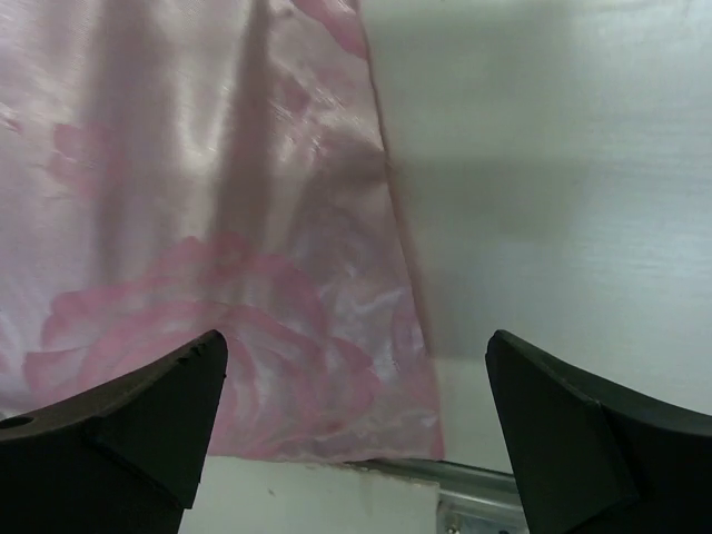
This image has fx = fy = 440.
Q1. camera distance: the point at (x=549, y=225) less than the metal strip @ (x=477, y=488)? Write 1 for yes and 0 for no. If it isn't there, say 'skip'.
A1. 1

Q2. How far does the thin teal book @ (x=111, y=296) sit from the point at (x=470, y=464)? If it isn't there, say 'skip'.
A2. skip

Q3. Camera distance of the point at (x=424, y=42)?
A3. approx. 163 mm

